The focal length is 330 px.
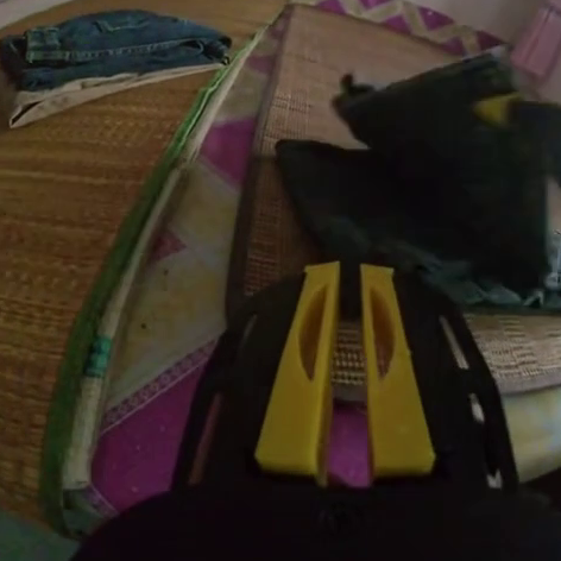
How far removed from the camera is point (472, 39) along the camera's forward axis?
1.568m

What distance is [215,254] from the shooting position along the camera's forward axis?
34.2 cm

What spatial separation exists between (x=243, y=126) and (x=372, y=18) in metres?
1.797

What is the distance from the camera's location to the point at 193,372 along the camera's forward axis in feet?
0.860

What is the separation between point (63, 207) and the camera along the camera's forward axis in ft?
1.068

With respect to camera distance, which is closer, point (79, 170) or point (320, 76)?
point (79, 170)

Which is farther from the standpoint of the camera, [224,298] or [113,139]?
[113,139]

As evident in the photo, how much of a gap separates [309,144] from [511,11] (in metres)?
2.218

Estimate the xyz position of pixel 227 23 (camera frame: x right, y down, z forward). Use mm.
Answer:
(-208, -801, 887)

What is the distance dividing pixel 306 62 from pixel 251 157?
50.5 centimetres

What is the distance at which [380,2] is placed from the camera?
1510mm

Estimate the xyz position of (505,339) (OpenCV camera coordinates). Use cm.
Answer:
(24.6, 6.9, 31.4)

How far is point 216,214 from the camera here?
380 mm

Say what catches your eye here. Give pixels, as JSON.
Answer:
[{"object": "dark gray jeans", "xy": [396, 218]}]

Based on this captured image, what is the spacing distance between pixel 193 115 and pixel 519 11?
231.8 cm

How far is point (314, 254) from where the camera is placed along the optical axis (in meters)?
0.348

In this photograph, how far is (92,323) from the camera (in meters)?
0.257

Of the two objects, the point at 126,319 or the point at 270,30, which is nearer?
the point at 126,319
